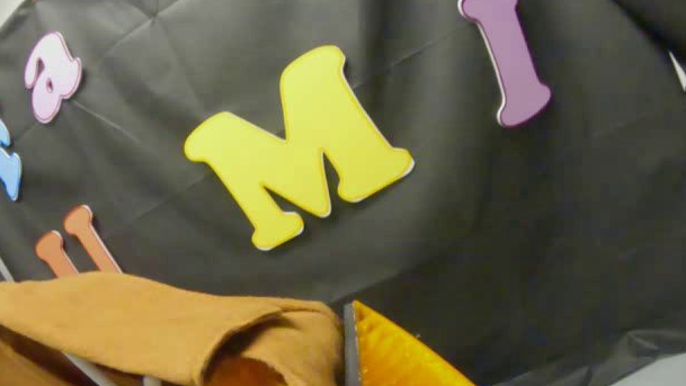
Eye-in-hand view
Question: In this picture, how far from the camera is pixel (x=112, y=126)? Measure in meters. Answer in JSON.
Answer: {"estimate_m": 0.621}

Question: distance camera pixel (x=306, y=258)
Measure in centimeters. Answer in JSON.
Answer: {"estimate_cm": 66.7}

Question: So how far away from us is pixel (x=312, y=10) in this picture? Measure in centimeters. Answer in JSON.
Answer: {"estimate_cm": 59.0}

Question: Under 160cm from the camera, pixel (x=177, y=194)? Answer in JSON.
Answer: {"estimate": true}

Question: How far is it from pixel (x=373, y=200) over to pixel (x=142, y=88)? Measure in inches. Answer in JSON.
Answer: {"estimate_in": 20.3}

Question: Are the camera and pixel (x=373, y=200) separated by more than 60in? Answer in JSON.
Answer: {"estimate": false}

